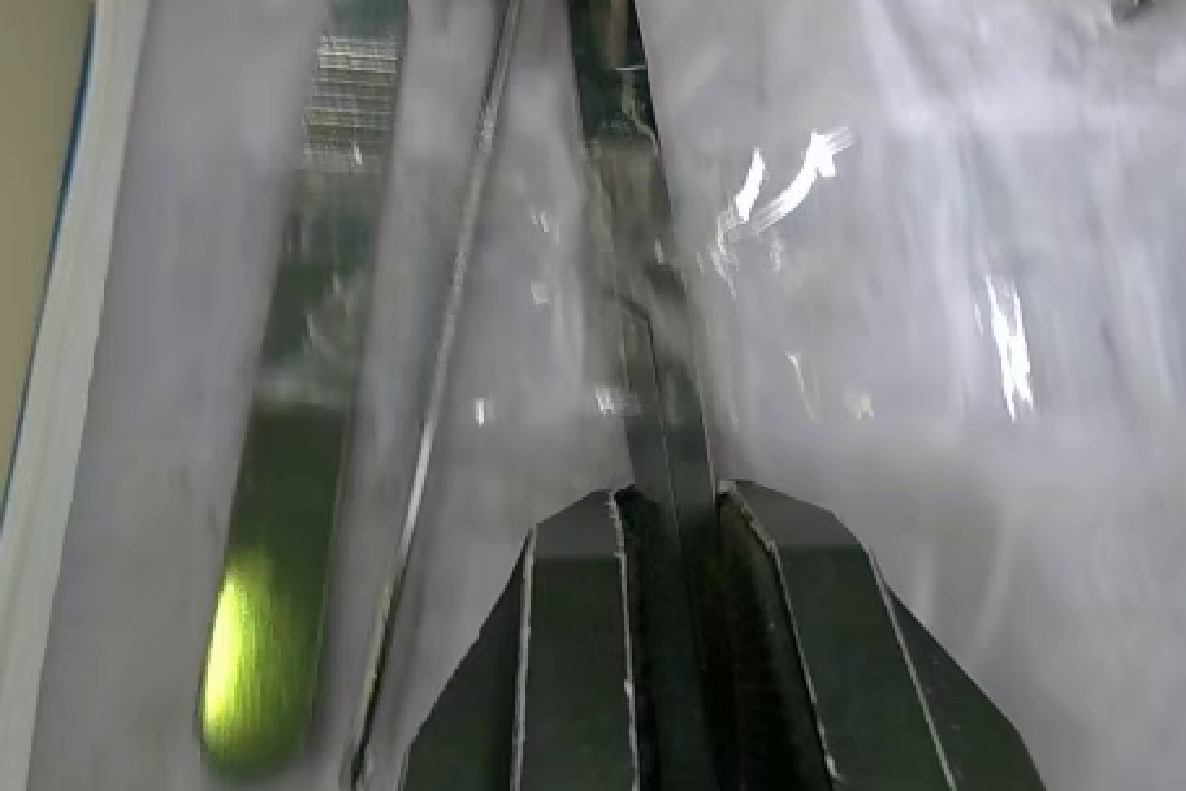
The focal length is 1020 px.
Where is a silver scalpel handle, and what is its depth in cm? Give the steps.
Location: (256, 693)
Edge pixels: (269, 325), (361, 342)
Size in pixels = sqrt((361 - 269)^2 + (342 - 325)^2) = 94 px
Actual size ≈ 1.0 cm
Distance from the camera = focal length * actual size / size in pixels = 1020 * 1.0 / 94 = 10.9 cm
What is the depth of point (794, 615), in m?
0.072
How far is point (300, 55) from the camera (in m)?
0.123
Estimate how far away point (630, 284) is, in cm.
11.3
